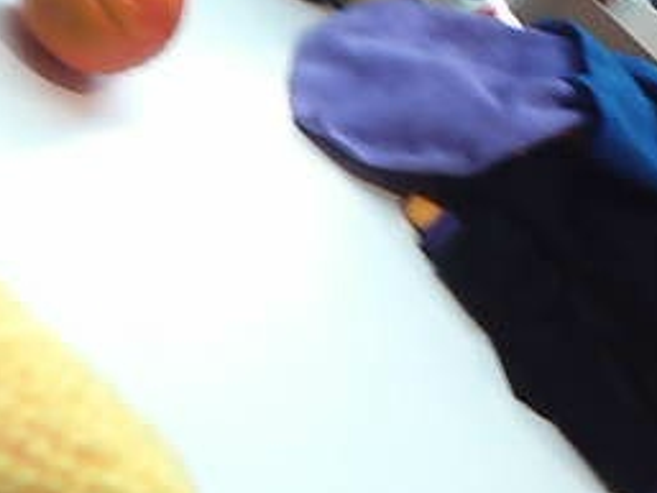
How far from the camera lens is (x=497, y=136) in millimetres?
681

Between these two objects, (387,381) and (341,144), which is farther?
(341,144)

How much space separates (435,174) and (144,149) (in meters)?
0.217

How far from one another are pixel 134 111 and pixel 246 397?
163mm

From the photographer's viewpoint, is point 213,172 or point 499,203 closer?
point 213,172

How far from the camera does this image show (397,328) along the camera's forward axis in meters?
0.619

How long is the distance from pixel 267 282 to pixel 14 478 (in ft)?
1.535

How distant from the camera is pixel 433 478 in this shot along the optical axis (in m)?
0.554

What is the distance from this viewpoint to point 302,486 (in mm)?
480

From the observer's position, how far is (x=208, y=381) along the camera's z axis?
477mm

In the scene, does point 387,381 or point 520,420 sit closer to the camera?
point 387,381

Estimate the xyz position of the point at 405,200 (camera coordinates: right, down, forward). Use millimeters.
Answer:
(48, -29, 726)

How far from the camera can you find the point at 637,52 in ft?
2.790

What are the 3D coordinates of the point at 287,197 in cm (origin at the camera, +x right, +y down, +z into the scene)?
(-2.2, -2.6, 62.1)

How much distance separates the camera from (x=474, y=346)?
671mm

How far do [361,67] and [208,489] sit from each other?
35.1cm

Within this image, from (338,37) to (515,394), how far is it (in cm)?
24.9

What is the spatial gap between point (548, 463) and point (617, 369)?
0.067m

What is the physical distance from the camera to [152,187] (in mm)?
536

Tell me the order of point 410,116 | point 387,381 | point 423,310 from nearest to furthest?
point 387,381, point 423,310, point 410,116

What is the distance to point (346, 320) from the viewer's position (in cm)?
58.7

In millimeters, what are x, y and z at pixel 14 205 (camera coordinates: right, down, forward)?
(-125, -16, 458)

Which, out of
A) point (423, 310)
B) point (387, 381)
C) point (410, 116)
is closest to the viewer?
point (387, 381)
